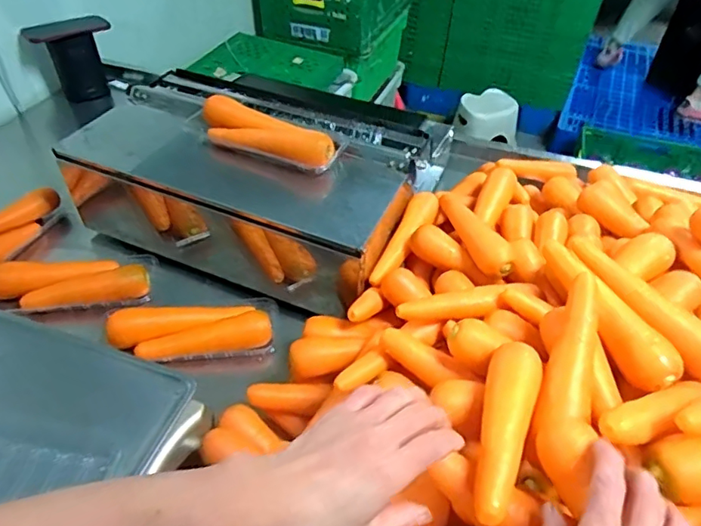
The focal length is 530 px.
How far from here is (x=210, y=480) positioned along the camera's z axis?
340 millimetres

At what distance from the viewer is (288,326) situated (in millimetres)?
761

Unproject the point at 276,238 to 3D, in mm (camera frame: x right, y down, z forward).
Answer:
(-91, -32, 659)

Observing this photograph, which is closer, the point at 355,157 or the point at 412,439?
the point at 412,439

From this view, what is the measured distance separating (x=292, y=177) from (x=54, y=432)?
0.41m

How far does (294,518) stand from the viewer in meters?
0.33

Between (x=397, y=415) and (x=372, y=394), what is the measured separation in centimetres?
3.0

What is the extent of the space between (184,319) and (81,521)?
0.40m

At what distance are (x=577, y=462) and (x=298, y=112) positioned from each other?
2.123ft

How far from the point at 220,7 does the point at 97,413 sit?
1.48 m

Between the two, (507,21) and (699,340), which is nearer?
(699,340)

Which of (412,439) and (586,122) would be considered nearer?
(412,439)

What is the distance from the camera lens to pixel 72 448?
0.51 metres

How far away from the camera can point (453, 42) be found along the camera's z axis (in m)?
2.59

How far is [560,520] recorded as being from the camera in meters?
0.37

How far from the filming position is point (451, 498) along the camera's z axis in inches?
17.50

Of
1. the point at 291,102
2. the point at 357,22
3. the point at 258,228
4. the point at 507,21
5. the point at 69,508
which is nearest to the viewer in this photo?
the point at 69,508

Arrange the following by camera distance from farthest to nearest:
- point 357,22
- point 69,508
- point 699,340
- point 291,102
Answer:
1. point 357,22
2. point 291,102
3. point 699,340
4. point 69,508

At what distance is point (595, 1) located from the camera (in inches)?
88.45

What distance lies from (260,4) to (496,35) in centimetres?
123.4

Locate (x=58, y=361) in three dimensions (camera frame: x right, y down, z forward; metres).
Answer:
(-0.312, 0.104, 0.578)

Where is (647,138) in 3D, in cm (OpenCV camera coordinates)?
(137.2, -57.6, 240.7)

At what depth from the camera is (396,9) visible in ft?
7.53
